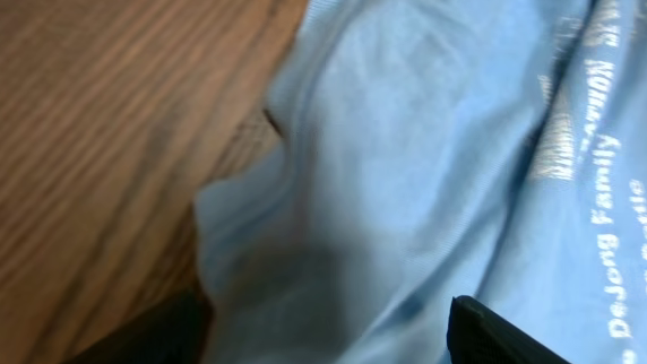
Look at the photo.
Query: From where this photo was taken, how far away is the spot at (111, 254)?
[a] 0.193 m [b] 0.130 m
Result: b
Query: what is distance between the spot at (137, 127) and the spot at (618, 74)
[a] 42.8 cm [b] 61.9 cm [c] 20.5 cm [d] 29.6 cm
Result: c
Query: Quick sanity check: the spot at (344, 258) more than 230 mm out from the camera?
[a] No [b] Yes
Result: a
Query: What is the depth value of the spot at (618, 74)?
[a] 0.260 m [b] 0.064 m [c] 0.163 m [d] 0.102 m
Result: c
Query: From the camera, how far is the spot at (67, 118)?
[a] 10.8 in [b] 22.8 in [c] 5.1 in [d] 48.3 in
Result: c
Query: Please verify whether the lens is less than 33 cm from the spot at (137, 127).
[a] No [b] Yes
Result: b
